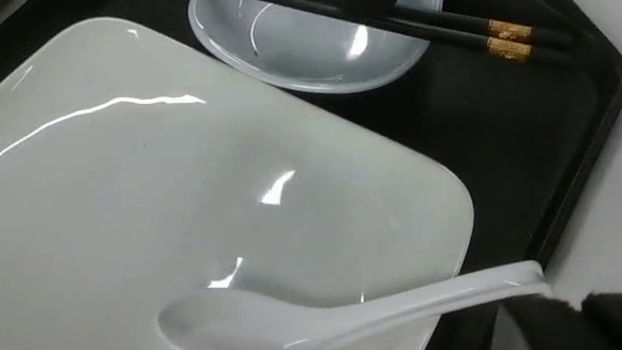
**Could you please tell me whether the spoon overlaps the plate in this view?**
Yes, it does

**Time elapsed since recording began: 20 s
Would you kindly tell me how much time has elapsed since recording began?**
20 s

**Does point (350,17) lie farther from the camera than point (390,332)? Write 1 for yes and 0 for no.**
1

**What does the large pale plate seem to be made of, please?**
Glazed ceramic or melamine

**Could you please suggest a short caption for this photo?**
Tableware on a black tray

